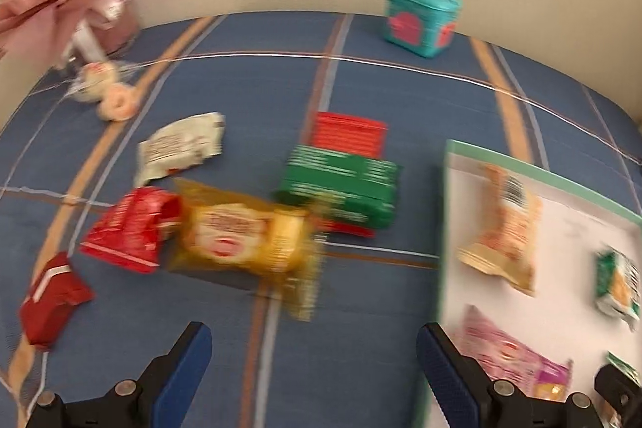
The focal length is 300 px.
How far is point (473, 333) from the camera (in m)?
0.16
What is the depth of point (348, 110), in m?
0.26
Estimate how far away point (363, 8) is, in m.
0.37
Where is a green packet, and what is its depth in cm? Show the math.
Location: (358, 183)
Opposite edges: (283, 176), (395, 198)
Span in the image = √((395 − 283)² + (198 − 176)²) = 114 px
Physical span ≈ 7.2 cm
Depth = focal length × physical span ÷ span in the image = 300 × 7.2 ÷ 114 = 18.9 cm
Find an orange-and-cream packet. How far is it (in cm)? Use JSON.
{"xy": [503, 250], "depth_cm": 16.4}
